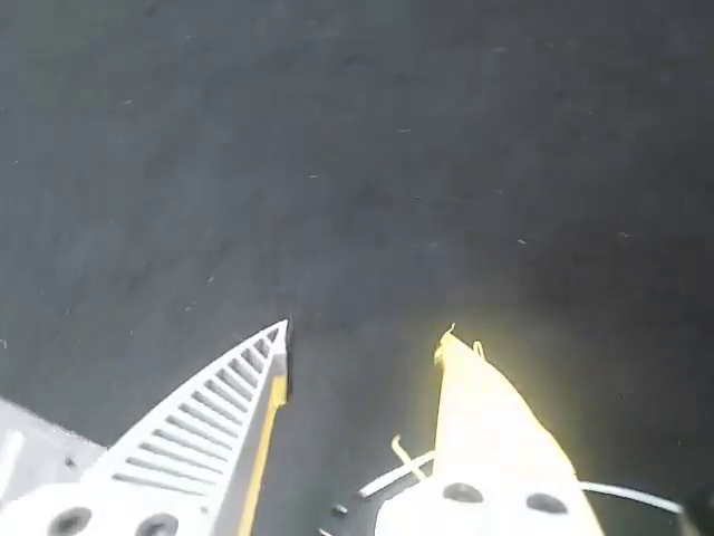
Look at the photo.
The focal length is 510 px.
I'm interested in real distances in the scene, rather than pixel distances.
Prompt: Point <232, 256> and point <447, 153>: distance?
Response: 12.0 centimeters

Prompt: Point <686, 96> and point <608, 345>: distance?
Response: 11.5 centimeters

Prompt: Point <191, 280> and point <499, 151>: distance?
Response: 16.8 centimeters

Prompt: From the camera, how far is point <608, 345>?
Response: 23.4 centimeters

Prompt: What's the distance from my viewpoint to point <191, 280>?
Response: 26.9 centimeters

Prompt: Depth-wise, which is further back, point <104, 285> or point <499, 151>?
Response: Point <104, 285>

Prompt: Checking: how far is point <447, 153> from my camera right now?
Response: 24.0 centimeters

Prompt: Please tell me the depth of point <686, 96> as seen from the camera.
Response: 22.0 centimeters

